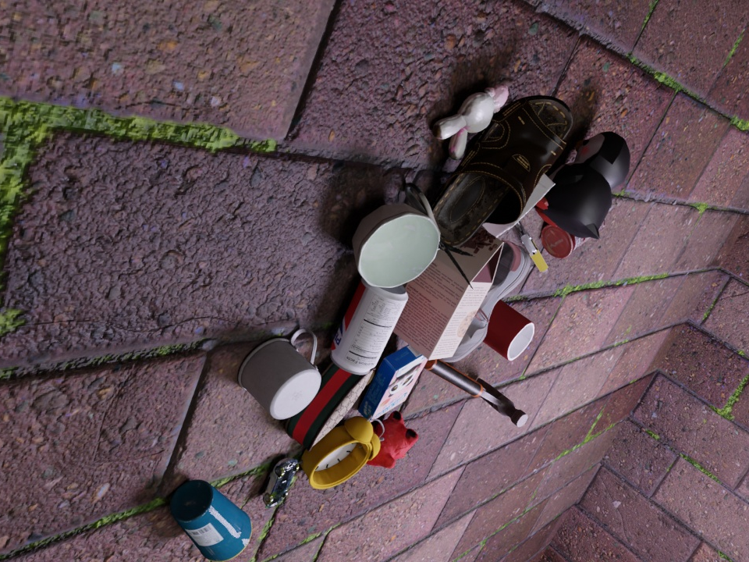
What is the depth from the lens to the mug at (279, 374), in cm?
92.2
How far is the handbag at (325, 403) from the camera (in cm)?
107.7
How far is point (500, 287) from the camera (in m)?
1.141
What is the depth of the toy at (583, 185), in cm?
124.5
